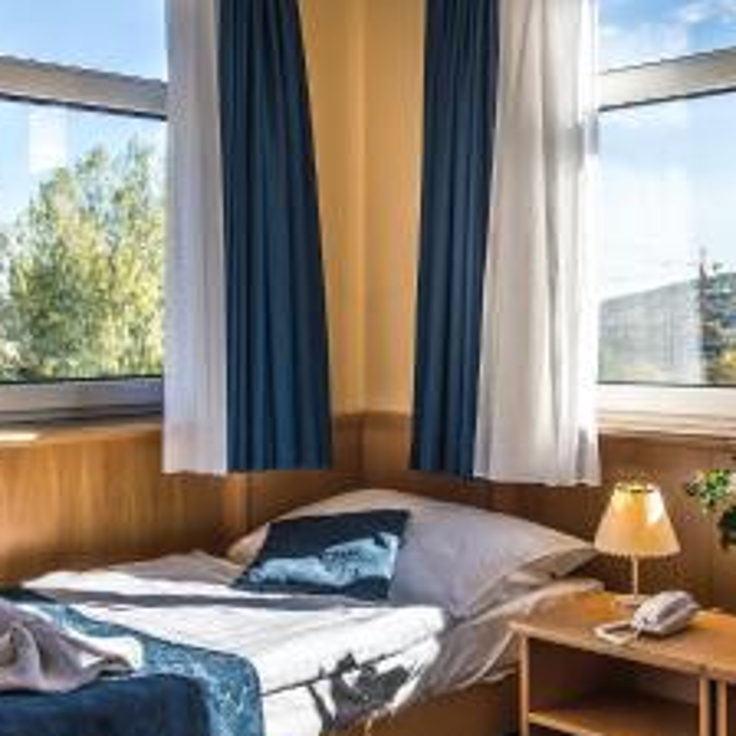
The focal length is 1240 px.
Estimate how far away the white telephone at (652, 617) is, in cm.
286.7
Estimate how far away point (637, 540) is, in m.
3.068
